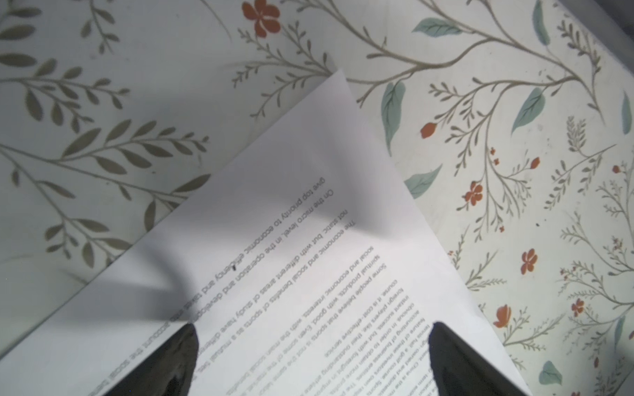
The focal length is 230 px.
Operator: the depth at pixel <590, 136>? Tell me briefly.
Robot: 6.6 inches.
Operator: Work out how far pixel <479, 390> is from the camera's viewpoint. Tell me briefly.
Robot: Maybe 2.6 inches.
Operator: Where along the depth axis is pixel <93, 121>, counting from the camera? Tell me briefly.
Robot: 3.3 inches, roughly.
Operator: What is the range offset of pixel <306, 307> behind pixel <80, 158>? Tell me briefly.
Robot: About 1.3 inches further away.
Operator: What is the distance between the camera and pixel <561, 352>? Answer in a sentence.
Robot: It's about 7.3 inches away.
